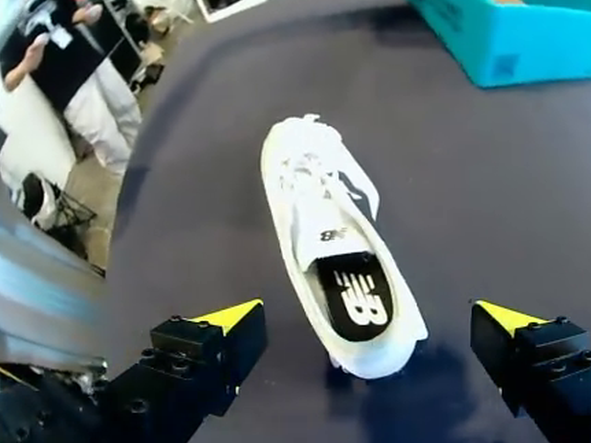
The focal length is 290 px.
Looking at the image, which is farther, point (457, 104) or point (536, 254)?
point (457, 104)

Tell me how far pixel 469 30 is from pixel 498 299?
13.92 inches

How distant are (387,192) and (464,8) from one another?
288mm

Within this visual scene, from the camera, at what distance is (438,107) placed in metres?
0.330

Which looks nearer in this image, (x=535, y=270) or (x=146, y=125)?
(x=535, y=270)

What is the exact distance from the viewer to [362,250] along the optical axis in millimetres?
202

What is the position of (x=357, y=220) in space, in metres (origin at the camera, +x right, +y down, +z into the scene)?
(0.045, -0.001, 0.209)

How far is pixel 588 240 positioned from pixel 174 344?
0.374 metres

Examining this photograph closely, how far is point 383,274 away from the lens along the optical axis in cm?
23.4

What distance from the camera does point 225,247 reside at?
352mm

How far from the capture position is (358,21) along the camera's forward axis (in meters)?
0.478

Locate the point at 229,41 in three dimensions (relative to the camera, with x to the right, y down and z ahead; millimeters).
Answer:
(-189, -427, 602)

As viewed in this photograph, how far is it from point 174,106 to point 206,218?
31.7 centimetres

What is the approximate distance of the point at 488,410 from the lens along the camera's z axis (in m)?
0.182

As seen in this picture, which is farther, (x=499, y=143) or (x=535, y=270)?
(x=499, y=143)

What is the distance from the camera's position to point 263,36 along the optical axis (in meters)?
0.559

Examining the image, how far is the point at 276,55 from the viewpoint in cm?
50.1
